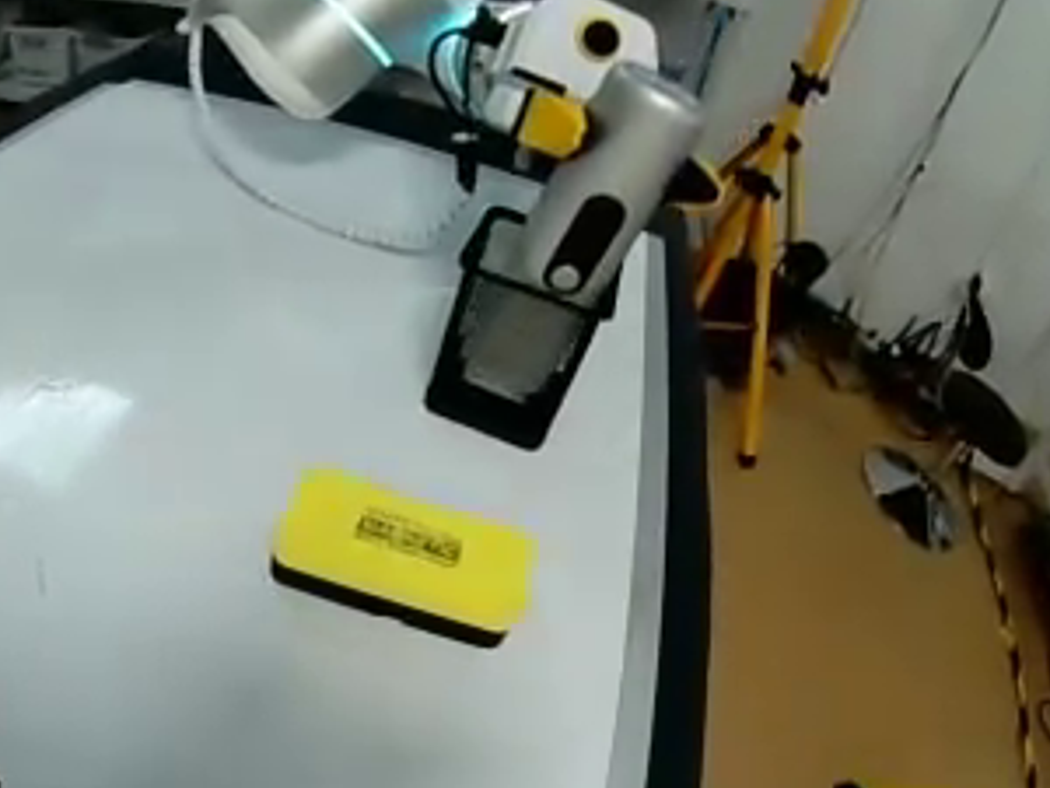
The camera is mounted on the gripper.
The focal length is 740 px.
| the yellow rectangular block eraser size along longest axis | 11 centimeters |
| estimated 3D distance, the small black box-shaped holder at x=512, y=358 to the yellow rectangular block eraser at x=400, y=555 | 13 centimeters |
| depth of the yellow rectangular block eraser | 31 centimeters |
